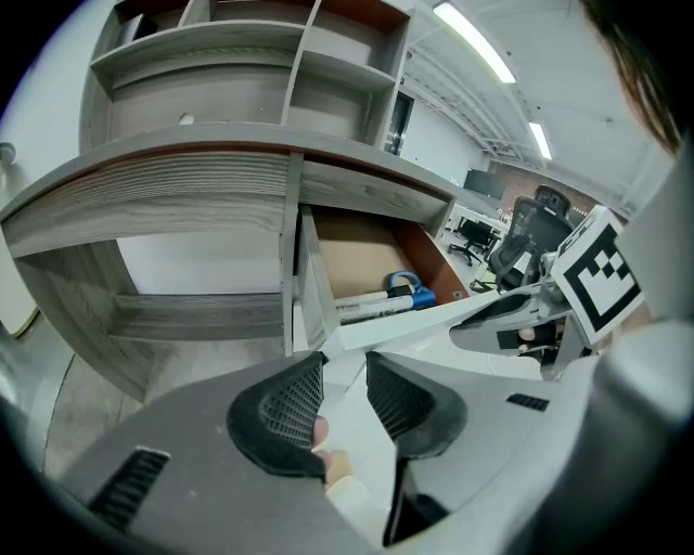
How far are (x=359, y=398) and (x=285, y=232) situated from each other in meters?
0.670

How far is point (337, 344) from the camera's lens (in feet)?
0.326

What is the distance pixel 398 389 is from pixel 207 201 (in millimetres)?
195

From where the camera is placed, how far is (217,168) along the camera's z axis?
0.318 ft

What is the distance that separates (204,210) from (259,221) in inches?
2.02

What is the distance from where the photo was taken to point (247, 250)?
0.379 m

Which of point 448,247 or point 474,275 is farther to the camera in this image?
point 448,247

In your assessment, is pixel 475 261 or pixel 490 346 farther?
pixel 475 261

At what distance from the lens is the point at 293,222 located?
0.148 m

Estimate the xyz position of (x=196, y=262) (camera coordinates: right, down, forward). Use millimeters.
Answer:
(-394, -33, 350)

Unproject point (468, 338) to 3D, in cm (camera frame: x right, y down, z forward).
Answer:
(13.0, 6.7, 14.1)

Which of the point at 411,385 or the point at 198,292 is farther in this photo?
the point at 198,292

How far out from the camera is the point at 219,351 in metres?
0.548

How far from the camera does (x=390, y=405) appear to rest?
0.080 m

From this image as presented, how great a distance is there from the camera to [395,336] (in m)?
0.106

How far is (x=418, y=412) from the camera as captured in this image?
0.060 m

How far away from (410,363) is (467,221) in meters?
2.869
